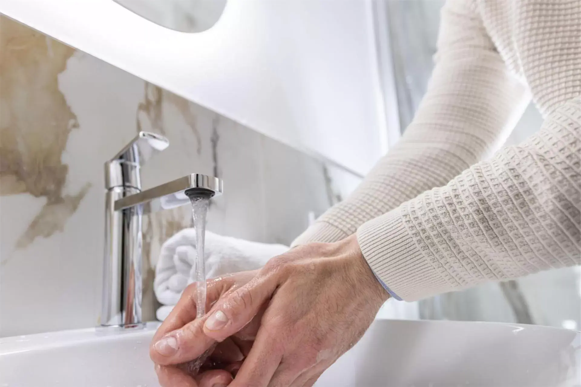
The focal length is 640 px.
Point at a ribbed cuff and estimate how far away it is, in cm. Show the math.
Position in the image: (399, 258)
Endpoints: (368, 222), (430, 295)
Size in pixels = sqrt((430 - 368)^2 + (295 - 222)^2) = 96 px
Actual size: about 8.5 cm
Distance from the camera = focal length * actual size / size in pixels = 640 * 8.5 / 96 = 56.7 cm
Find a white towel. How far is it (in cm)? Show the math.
Position in the image: (216, 262)
Endpoints: (154, 279), (287, 246)
Size in pixels = sqrt((287 - 154)^2 + (279 - 246)^2) = 137 px
Actual size: about 15.2 cm
Distance from the camera = focal length * actual size / size in pixels = 640 * 15.2 / 137 = 71.0 cm
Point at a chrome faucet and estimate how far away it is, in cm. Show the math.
Position in the image: (130, 224)
Endpoints: (109, 325), (159, 135)
Size in pixels = sqrt((159 - 109)^2 + (325 - 135)^2) = 196 px
Actual size: about 20.1 cm
Distance from the camera = focal length * actual size / size in pixels = 640 * 20.1 / 196 = 65.6 cm
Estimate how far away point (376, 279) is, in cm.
57.6
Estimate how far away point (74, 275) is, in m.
0.673
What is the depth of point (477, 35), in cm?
79.7
